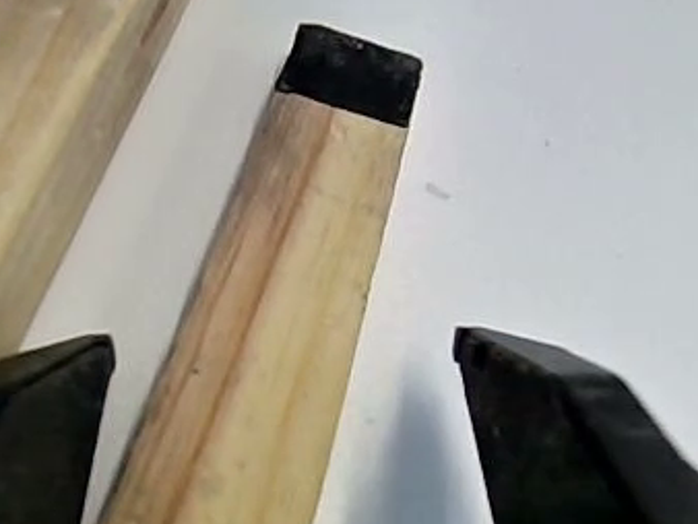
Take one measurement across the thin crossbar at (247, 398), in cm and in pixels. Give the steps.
Real size: about 2.8 cm
Endpoints: (161, 368), (334, 428)
Size in the image = sqrt((334 - 161)^2 + (428 - 368)^2) = 183 px
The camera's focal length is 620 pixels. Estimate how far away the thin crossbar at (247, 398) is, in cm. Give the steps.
Depth = focal length * real size / size in the image = 620 * 2.8 / 183 = 9.5 cm
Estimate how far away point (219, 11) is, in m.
0.14
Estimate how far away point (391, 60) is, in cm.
12.0
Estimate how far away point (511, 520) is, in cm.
8.4
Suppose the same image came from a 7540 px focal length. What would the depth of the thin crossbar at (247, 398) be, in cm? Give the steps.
Depth = focal length * real size / size in the image = 7540 * 2.8 / 183 = 115.4 cm
